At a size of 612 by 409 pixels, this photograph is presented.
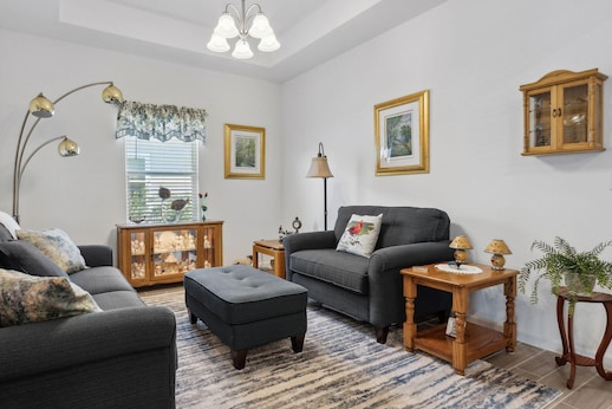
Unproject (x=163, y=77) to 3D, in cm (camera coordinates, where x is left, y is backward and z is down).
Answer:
(172, -419, -153)

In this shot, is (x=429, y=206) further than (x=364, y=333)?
Yes

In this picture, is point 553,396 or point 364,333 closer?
point 553,396

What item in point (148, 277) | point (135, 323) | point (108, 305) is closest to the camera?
point (135, 323)

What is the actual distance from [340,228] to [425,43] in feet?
6.18

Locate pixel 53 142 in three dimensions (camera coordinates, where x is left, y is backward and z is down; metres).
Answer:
(2.65, -3.56, -0.65)

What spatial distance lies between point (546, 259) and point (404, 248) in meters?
0.82

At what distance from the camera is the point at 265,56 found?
14.9 ft

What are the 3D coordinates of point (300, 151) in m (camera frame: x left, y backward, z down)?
(0.09, -4.91, -0.72)

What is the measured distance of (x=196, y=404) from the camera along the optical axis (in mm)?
1828

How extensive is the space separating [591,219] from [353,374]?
1.76m

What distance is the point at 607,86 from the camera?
2.31 metres

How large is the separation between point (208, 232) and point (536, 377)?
327 cm

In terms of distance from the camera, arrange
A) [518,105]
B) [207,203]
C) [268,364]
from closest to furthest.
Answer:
[268,364]
[518,105]
[207,203]

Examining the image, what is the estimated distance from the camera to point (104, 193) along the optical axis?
386 cm

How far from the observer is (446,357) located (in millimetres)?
2320

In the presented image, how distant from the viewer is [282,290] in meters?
2.32

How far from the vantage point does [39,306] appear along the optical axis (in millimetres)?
1130

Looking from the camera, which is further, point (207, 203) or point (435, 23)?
point (207, 203)

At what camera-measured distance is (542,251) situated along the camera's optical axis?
2.62m

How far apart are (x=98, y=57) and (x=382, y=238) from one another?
3.55 metres

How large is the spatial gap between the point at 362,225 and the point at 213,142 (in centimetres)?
238

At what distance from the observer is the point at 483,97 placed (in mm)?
2924
